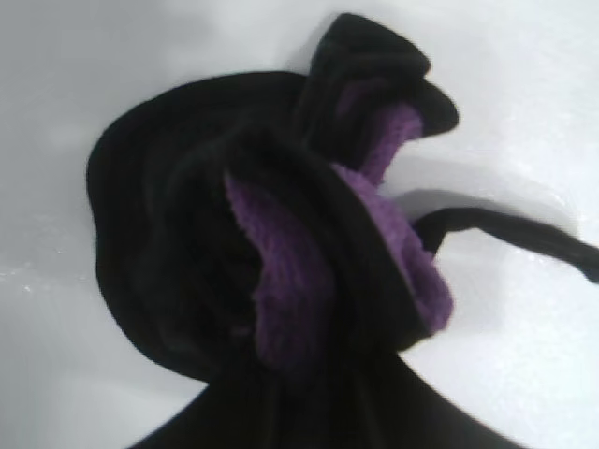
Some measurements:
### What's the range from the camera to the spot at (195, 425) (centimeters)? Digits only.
6.9

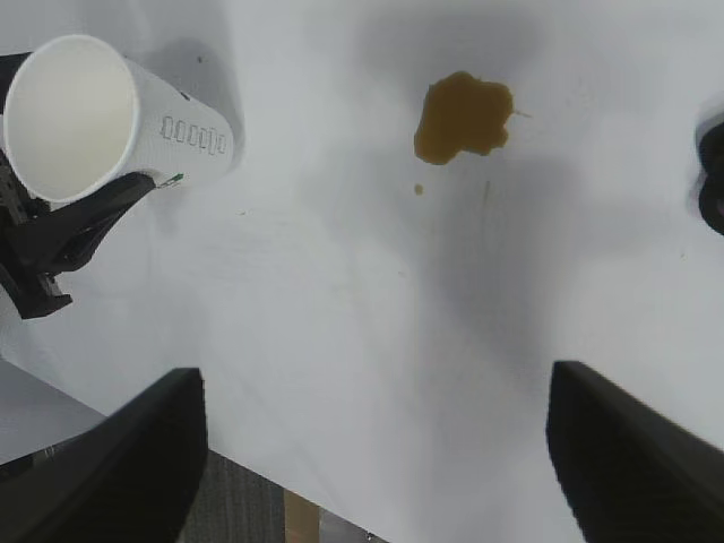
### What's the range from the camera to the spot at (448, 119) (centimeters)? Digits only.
32.4

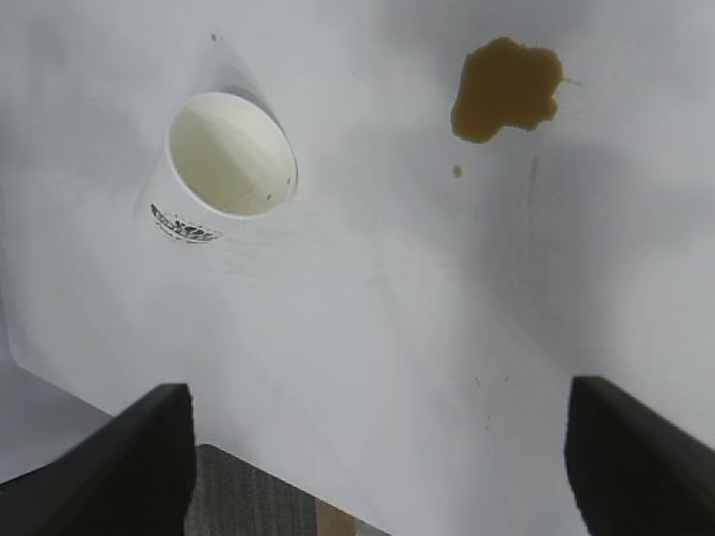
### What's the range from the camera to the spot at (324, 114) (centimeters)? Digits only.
38.2

